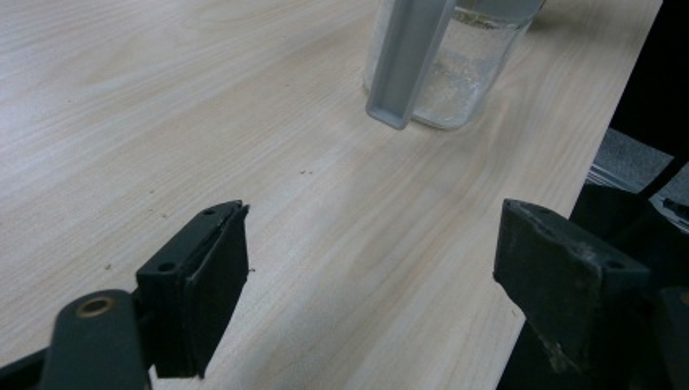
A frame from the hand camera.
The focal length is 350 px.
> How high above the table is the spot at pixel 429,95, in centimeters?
About 2.1cm
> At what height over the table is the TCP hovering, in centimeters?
About 4.2cm
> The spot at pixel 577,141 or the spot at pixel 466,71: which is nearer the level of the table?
The spot at pixel 577,141
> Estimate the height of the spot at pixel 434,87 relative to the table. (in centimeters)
About 2.6cm
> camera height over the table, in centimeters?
About 13.6cm
